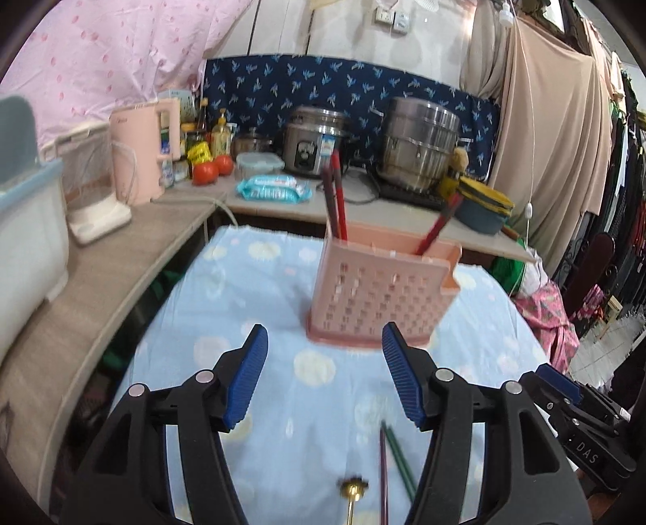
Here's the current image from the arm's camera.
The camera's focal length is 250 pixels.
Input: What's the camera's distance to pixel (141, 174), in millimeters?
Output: Approx. 427 millimeters.
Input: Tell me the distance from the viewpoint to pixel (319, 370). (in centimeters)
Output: Approx. 26.8 centimeters.
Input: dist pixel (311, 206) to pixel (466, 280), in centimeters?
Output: Approx. 43.0 centimeters.
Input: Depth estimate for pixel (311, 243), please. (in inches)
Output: Approx. 20.0 inches.
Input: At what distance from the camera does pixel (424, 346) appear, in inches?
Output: Approx. 12.8 inches.
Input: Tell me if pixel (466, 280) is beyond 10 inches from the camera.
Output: Yes.
